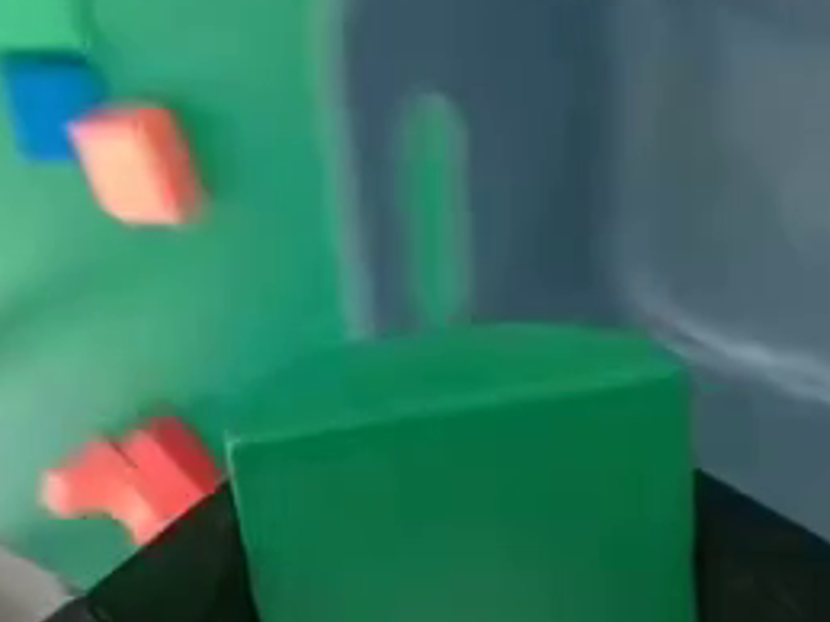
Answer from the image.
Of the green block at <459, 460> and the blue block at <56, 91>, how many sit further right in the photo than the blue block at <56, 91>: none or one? One
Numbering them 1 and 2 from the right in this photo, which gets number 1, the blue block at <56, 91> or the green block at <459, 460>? The green block
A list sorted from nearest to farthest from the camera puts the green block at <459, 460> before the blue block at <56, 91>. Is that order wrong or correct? Correct
